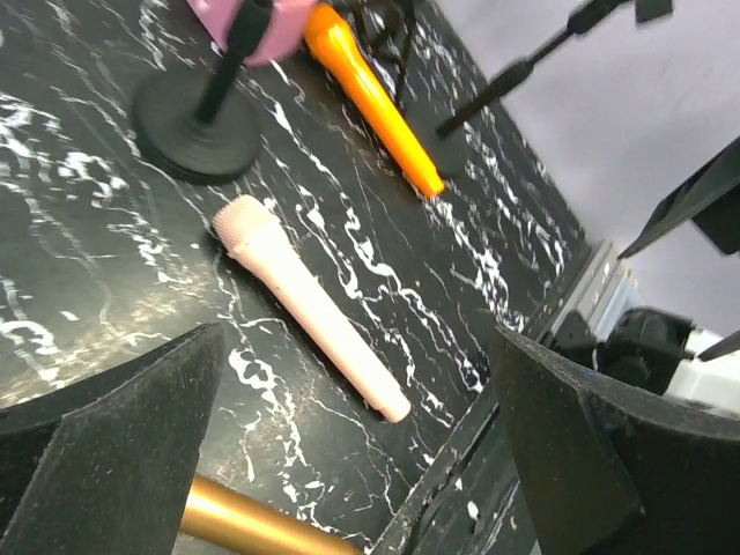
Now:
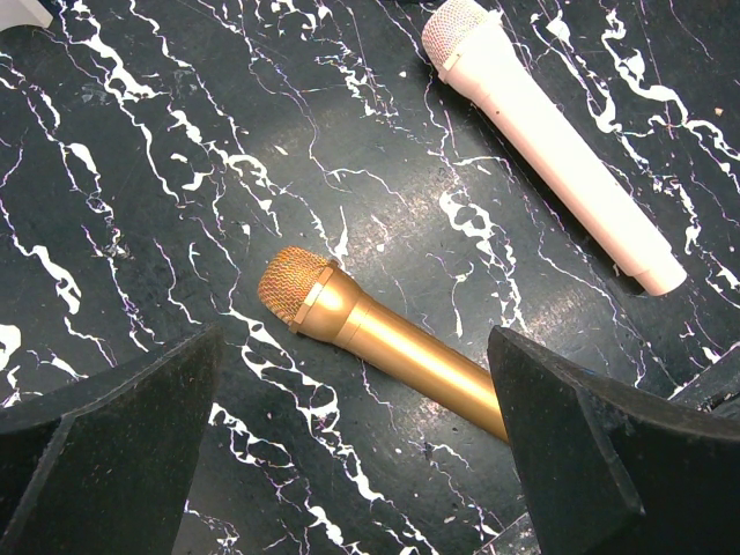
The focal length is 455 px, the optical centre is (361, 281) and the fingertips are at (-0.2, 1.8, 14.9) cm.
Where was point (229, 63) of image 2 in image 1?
[8, 223]
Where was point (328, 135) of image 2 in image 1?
[121, 301]
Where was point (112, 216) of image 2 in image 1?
out of view
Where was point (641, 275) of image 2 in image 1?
[383, 409]
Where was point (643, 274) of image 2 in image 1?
[384, 408]
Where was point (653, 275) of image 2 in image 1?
[391, 409]
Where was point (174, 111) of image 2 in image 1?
out of view
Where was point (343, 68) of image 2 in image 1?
[137, 237]
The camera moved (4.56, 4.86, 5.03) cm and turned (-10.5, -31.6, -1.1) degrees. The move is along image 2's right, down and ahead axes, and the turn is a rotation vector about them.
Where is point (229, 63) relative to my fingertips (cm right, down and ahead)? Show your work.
Match in image 1: (8, 223)
Lens distortion: small
Without the rotation = (8, 223) rotated by (10.5, 31.6, 1.1) degrees = (308, 152)
Disparity in y = 152 - 63 = 89 px
Pixels from centre = 152 - 281 = -129 px
Depth = (focal length * move down - pixels from centre * move ahead) / disparity = (455 * 4.86 - (-129) * 5.03) / 89 = (2211.3 - (-648.87)) / 89 = 2860.17 / 89 = 32.1 cm
Right of the camera: about -9.4 cm
Down from the camera: about -15.6 cm
Offset = (right, down, depth) - fingertips = (-9.4, -15.6, 32.1) - (-0.2, 1.8, 14.9) = (-9.2, -17.4, 17.2) cm
Would the fingertips close on that exact spot? no
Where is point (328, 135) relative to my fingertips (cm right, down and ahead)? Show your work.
Match in image 1: (121, 301)
Lens distortion: small
Without the rotation = (121, 301) rotated by (10.5, 31.6, 1.1) degrees = (391, 216)
Disparity in y = 216 - 135 = 81 px
Pixels from centre = 216 - 281 = -65 px
Depth = (focal length * move down - pixels from centre * move ahead) / disparity = (455 * 4.86 - (-65) * 5.03) / 81 = (2211.3 - (-326.95)) / 81 = 2538.25 / 81 = 31.3 cm
Right of the camera = (x - centre x) * depth / focal length = (328 - 361) * 31.3 / 455 = -2.3 cm
Down from the camera = (y - centre y) * depth / focal length = (135 - 281) * 31.3 / 455 = -10.0 cm
Offset = (right, down, depth) - fingertips = (-2.3, -10.0, 31.3) - (-0.2, 1.8, 14.9) = (-2.1, -11.8, 16.4) cm
Would the fingertips close on that exact spot? no
